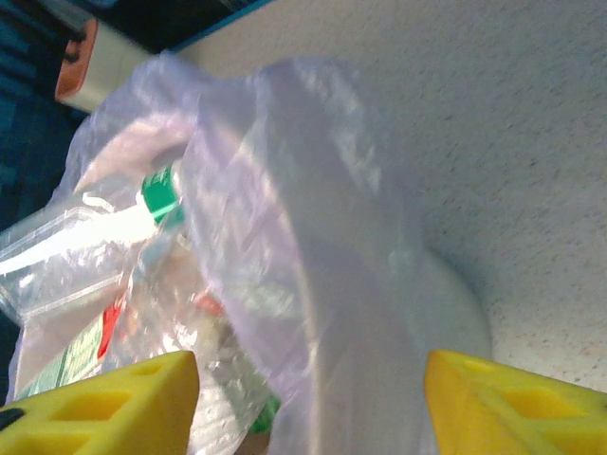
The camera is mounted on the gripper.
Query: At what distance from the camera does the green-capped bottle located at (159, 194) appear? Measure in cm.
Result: 19.3 cm, roughly.
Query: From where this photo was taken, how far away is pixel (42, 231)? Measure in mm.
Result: Depth: 208 mm.
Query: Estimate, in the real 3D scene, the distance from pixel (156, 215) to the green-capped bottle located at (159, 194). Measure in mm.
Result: It's about 11 mm.
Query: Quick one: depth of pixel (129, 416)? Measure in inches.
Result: Approximately 2.4 in.
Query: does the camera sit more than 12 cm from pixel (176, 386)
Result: No.
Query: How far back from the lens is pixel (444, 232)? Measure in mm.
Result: Somewhere near 387 mm.
